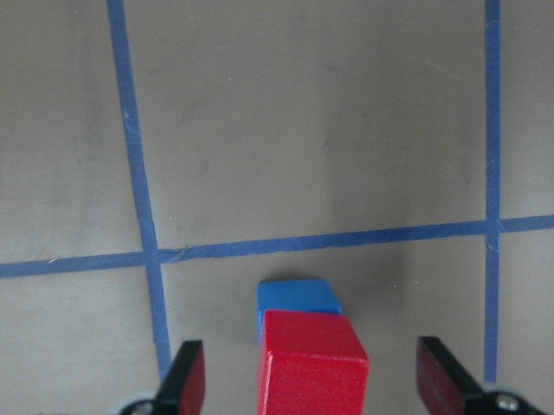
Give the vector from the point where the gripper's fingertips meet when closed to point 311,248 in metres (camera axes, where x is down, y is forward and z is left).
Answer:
(-0.030, 0.116, -0.009)

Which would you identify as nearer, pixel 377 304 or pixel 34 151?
pixel 34 151

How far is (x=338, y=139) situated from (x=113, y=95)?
14.6cm

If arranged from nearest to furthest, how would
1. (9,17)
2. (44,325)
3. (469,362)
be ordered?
(9,17) → (44,325) → (469,362)

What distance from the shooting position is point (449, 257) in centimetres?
28.3

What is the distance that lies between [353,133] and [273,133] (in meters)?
0.053

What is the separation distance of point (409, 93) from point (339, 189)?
77 mm

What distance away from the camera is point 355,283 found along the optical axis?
282 millimetres

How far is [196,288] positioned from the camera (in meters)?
0.275

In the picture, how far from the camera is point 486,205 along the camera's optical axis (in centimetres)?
27.8

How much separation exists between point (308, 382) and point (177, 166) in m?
0.155

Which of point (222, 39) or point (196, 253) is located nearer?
point (222, 39)

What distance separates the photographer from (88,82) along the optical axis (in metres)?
0.250

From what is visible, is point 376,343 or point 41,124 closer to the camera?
point 41,124

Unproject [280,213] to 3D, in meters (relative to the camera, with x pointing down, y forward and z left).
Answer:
(0.006, 0.271, 0.002)

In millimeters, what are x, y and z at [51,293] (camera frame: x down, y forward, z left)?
(60, 270, 156)

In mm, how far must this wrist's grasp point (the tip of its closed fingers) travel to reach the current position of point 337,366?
30

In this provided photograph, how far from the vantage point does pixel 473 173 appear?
0.899 feet

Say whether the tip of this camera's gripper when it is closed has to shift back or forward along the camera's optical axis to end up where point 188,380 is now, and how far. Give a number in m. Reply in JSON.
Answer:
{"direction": "back", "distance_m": 0.041}

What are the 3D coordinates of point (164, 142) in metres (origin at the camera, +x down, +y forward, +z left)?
(-0.040, 0.259, 0.076)

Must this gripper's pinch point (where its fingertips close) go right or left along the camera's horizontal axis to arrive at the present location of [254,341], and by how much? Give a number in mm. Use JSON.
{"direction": "left", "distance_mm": 31}

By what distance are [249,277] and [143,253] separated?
73 mm

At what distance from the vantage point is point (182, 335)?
280 mm

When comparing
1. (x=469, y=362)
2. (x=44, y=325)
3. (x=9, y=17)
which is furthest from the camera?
(x=469, y=362)

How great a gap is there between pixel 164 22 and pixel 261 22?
60 millimetres

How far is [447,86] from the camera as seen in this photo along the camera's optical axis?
264mm

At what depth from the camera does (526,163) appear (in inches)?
10.84
